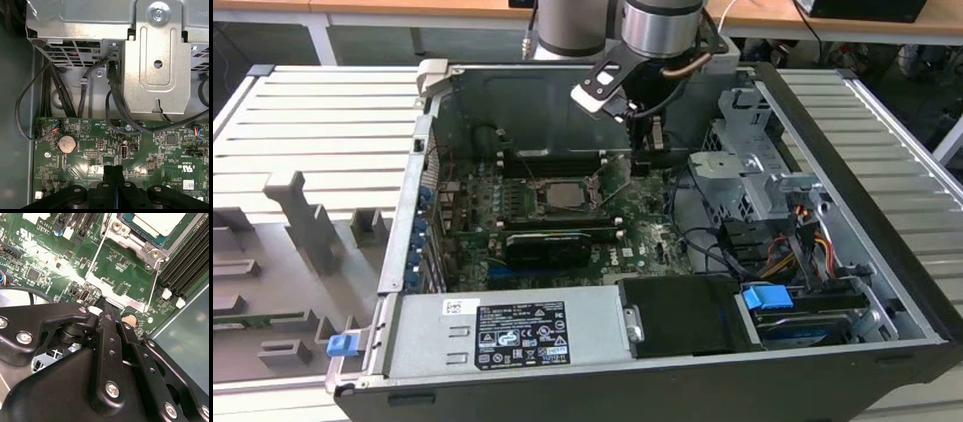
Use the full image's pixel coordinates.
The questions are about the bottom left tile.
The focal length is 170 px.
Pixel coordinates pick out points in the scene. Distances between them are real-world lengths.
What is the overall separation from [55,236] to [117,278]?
7.6cm

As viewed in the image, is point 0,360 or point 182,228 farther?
point 182,228

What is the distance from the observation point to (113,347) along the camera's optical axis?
0.291 ft

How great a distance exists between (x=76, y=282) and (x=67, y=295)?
1.9cm

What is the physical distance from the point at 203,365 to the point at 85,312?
218 mm

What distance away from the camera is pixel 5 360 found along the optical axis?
0.06m

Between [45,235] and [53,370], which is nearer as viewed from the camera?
[53,370]

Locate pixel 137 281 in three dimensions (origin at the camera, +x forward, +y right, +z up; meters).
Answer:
(0.191, 0.036, 0.040)

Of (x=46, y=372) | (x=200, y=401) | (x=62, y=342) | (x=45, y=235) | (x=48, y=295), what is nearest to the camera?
(x=46, y=372)

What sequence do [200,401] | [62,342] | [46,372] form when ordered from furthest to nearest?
[62,342] > [200,401] > [46,372]

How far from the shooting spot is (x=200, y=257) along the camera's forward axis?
178 mm

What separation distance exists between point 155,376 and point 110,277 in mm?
128

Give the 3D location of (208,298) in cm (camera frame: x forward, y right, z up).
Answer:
(18.2, 10.7, 1.9)

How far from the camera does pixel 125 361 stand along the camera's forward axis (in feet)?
0.31

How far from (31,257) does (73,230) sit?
0.186ft

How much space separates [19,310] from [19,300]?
0.15 metres

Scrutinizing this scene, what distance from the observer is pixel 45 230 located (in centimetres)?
16.1

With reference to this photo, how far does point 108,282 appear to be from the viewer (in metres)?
0.19

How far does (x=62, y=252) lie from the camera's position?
0.565 ft

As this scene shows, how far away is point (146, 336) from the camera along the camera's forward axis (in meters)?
0.23

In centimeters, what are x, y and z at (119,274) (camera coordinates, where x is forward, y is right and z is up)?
(18.7, 1.6, 4.6)

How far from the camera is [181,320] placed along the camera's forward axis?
201 mm
